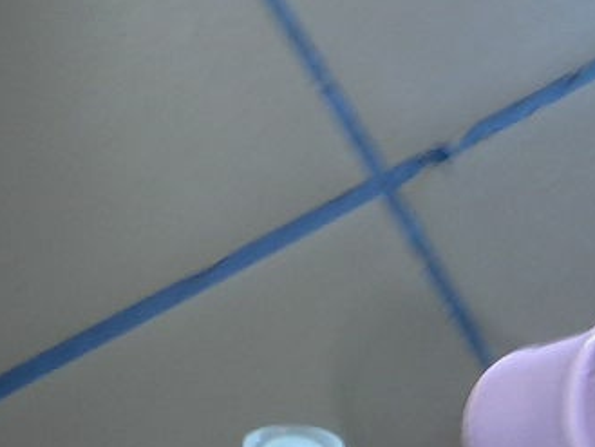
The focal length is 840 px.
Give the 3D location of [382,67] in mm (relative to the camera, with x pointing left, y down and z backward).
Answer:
(-45, -83, -456)

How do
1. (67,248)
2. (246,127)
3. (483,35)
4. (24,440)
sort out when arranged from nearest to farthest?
(24,440), (67,248), (246,127), (483,35)

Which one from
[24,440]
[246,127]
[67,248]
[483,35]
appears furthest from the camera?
[483,35]

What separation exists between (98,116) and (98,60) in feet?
0.100

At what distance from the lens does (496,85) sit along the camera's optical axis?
468 millimetres

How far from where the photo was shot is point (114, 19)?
430 mm

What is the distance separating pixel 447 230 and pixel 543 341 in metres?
0.073

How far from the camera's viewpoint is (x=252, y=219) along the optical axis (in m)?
0.415

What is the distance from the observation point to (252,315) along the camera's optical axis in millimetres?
401

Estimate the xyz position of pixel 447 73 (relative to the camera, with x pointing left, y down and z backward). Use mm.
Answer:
(-80, -80, -464)

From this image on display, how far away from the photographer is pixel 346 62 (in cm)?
45.3

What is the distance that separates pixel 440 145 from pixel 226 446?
0.191 metres

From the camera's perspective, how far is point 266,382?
1.289 feet

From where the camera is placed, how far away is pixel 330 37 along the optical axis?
45.5 cm

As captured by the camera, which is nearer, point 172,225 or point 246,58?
point 172,225

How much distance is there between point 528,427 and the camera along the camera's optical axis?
1.154 ft

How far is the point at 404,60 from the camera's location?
46.1cm

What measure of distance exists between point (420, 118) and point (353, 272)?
0.307 feet

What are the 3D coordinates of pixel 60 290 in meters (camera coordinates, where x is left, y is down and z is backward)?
(0.110, 0.031, -0.384)

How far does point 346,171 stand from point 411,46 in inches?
3.28

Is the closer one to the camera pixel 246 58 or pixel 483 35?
pixel 246 58

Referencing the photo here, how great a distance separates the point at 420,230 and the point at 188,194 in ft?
0.390
